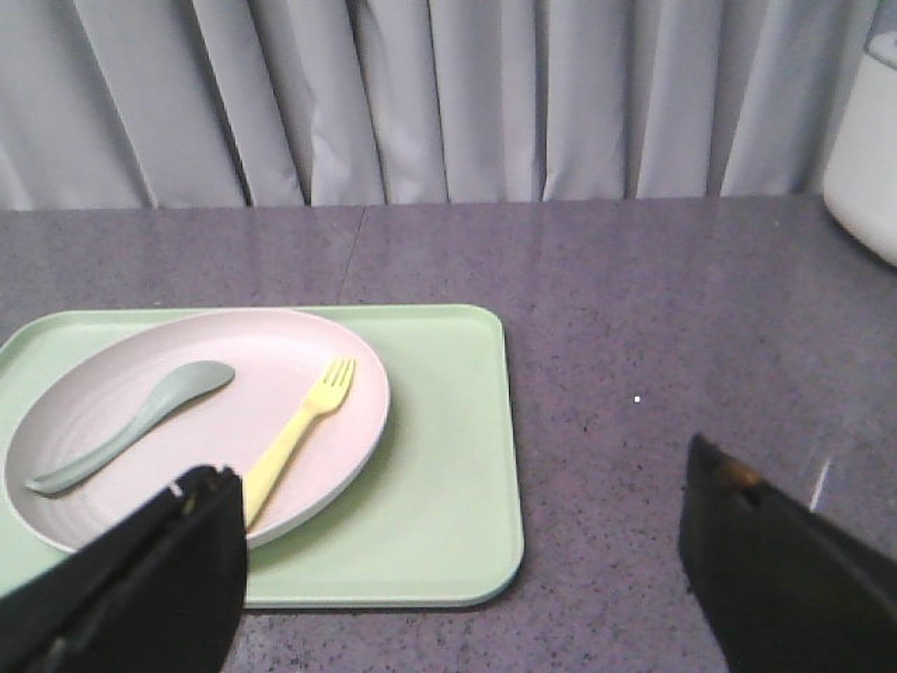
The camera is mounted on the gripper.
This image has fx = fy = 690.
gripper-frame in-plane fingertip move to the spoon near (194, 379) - left: 17.7 cm, down: 13.3 cm
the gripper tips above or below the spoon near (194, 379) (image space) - below
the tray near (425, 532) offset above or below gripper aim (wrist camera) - down: 17.2 cm
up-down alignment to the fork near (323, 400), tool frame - down: 14.2 cm
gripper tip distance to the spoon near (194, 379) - 39.8 cm
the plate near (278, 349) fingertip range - 41.1 cm
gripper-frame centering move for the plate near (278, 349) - left: 12.8 cm, down: 12.7 cm
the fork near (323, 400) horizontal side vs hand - left
